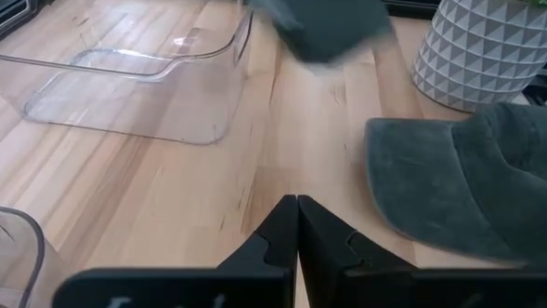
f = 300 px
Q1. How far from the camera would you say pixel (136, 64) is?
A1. Close to 39 cm.

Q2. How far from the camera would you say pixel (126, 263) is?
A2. Close to 22 cm.

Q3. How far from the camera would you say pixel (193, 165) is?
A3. Close to 28 cm.

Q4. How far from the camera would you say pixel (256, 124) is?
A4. Close to 33 cm.

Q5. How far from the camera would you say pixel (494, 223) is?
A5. Close to 24 cm.

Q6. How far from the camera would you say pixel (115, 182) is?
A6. Close to 26 cm.

